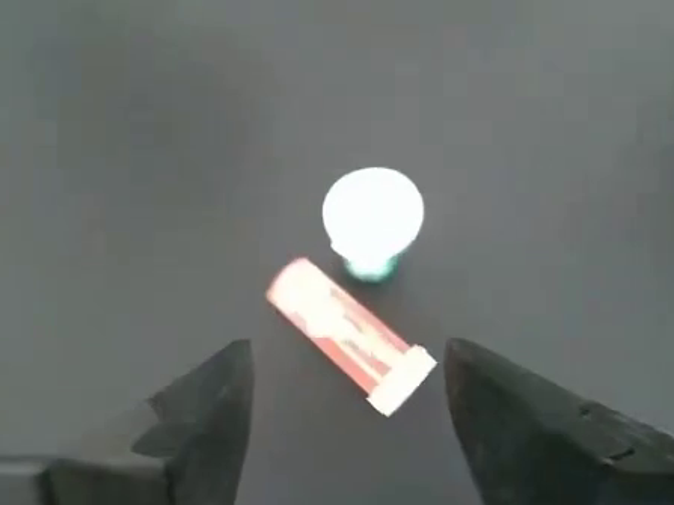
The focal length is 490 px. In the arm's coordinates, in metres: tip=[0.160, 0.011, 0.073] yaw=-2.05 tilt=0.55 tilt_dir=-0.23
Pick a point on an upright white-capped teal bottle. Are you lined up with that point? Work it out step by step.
Upright white-capped teal bottle: pixel (373, 219)
Spot straight below the gripper: (358, 357)
Offset right in the image ≈ 0.007 m
Offset up in the image ≈ 0.039 m
Image right, in the arm's axes = (cos(yaw), sin(yaw)) = (cos(-2.05), sin(-2.05)) = (-0.461, -0.887)
Image up, in the arm's axes = (-sin(yaw), cos(yaw)) = (0.887, -0.461)
Move = offset right × image right + offset up × image up = 0.007 × (-0.461, -0.887) + 0.039 × (0.887, -0.461) = (0.031, -0.024) m
Goal = tip + move = (0.160, 0.011) + (0.031, -0.024) = (0.191, -0.013) m
Distance to move = √(0.031² + (-0.024)²) = 0.039 m
Lined up (within 0.02 m)? 0.039 ≥ 0.02, so no
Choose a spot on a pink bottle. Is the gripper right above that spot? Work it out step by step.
Pink bottle: pixel (343, 335)
Spot straight below the gripper: (358, 357)
Offset right in the image ≈ -0.005 m
Offset up in the image ≈ 0.008 m
Image right, in the arm's axes = (cos(yaw), sin(yaw)) = (cos(-2.05), sin(-2.05)) = (-0.461, -0.887)
Image up, in the arm's axes = (-sin(yaw), cos(yaw)) = (0.887, -0.461)
Move = offset right × image right + offset up × image up = -0.005 × (-0.461, -0.887) + 0.008 × (0.887, -0.461) = (0.009, 0.001) m
Goal = tip + move = (0.160, 0.011) + (0.009, 0.001) = (0.169, 0.012) m
Distance to move = √(0.009² + 0.001²) = 0.009 m
Lined up (within 0.02 m)? 0.009 < 0.02, so yes
